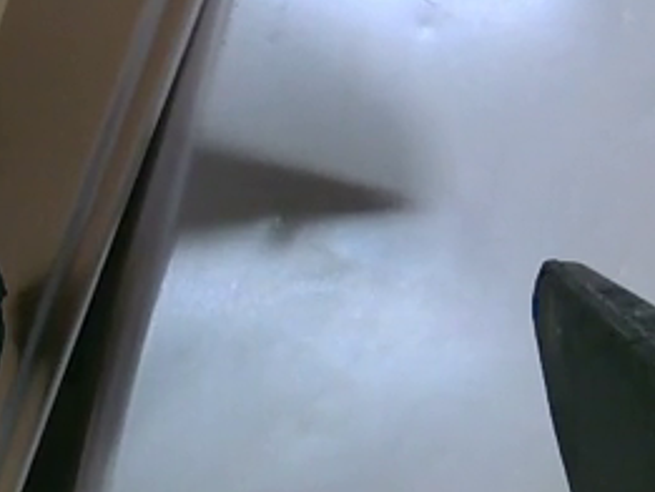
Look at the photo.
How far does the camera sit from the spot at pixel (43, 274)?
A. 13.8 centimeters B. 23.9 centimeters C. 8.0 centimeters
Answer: A
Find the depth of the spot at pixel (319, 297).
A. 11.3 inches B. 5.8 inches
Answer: B
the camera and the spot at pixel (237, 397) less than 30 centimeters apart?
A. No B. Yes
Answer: B
